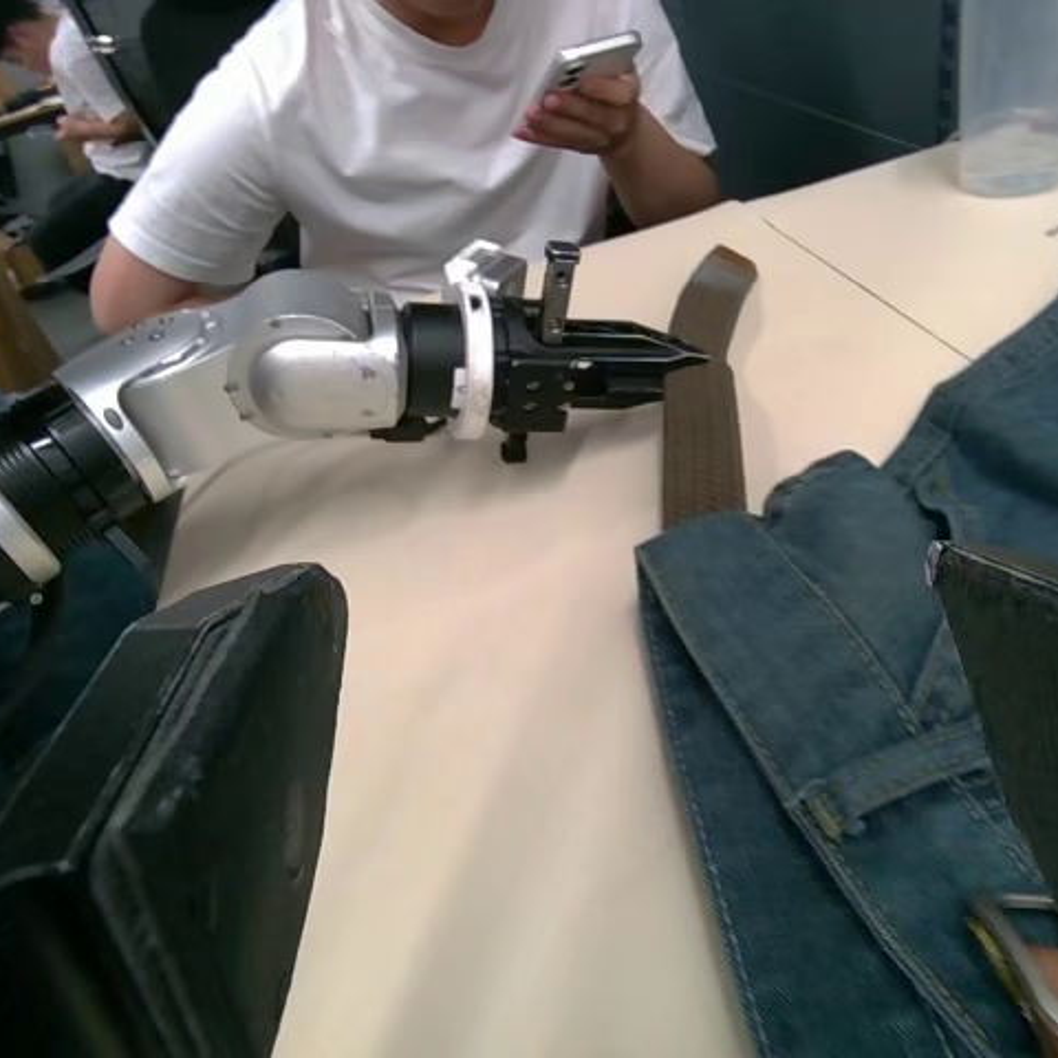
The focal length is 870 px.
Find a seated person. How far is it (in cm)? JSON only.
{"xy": [415, 144], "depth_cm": 75.2}
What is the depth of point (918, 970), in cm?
19.2
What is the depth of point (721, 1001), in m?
0.206
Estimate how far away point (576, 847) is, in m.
0.249
